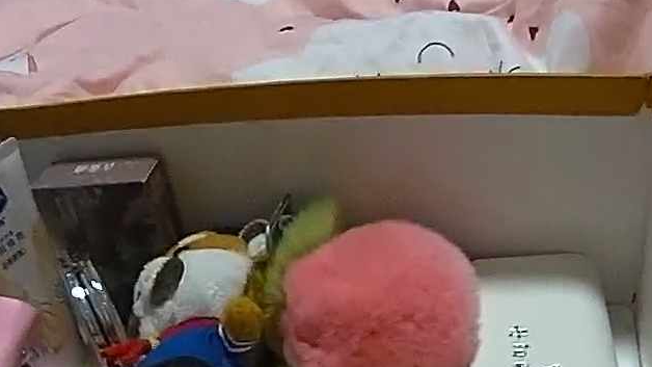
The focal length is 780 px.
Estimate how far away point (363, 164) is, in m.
0.32
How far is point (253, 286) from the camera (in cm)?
29.0
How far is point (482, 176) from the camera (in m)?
0.31
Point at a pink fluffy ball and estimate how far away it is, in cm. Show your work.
Position in the image: (382, 305)
Opposite edges: (284, 299), (478, 327)
Span in the image = sqrt((478 - 284)**2 + (327 - 299)**2) = 196 px
Physical span ~ 7.3 cm
Depth = focal length * physical span / span in the image = 780 * 7.3 / 196 = 29.1 cm
